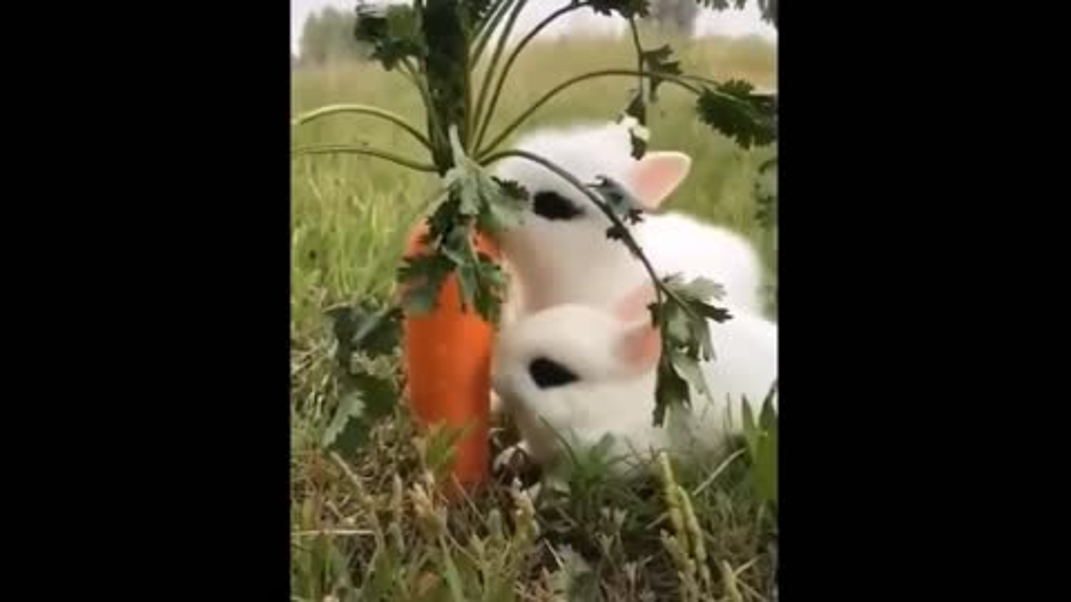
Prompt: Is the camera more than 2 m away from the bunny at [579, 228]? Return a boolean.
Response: false

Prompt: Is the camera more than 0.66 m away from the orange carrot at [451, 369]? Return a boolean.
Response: true

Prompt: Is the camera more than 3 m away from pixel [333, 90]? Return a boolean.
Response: false

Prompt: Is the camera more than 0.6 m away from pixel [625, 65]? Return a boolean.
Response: true

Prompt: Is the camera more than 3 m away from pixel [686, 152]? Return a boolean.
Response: false

